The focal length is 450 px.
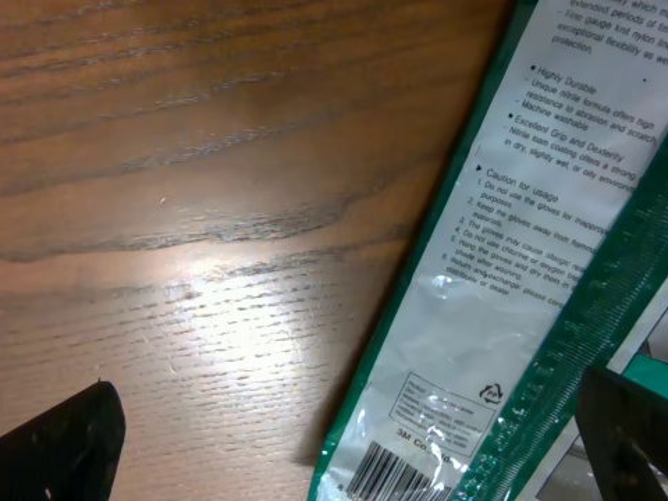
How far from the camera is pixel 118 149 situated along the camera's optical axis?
0.156m

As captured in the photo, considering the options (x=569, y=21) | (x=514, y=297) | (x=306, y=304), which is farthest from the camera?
(x=306, y=304)

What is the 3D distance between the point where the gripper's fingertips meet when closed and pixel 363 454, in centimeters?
10.2

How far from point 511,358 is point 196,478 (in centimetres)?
16.5

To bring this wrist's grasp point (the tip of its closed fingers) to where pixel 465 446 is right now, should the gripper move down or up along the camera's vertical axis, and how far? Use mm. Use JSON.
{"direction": "down", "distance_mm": 40}

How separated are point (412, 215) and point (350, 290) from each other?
0.130 ft

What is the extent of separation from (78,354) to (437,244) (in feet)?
0.505

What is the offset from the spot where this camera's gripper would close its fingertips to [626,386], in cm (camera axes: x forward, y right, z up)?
(-1.6, 5.1, 1.0)

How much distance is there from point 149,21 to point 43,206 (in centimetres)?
7.6

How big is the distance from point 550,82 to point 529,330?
81mm

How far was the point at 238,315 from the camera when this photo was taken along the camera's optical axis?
0.186 m

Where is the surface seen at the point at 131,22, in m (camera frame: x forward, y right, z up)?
(0.140, -0.063, 0.071)

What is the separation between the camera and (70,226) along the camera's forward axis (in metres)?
0.166

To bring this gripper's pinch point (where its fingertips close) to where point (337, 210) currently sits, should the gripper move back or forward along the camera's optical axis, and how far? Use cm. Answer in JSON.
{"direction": "forward", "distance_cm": 7.5}

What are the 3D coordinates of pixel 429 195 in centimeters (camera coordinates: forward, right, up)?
(16.9, 3.6, 2.1)

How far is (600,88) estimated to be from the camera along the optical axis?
0.440 feet

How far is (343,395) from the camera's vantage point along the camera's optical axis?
0.680 ft

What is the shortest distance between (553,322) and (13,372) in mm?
216

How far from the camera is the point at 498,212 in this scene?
14.8cm

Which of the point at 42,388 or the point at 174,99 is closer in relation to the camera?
the point at 174,99

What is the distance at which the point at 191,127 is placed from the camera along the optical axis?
0.505 feet

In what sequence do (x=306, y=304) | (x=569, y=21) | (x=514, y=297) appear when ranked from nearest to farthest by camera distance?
(x=569, y=21), (x=514, y=297), (x=306, y=304)

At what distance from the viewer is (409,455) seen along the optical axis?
7.07 inches

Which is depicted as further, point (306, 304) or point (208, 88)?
point (306, 304)

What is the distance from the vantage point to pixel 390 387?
17.4cm

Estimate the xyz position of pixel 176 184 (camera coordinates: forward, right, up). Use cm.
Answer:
(16.2, -5.7, 2.4)
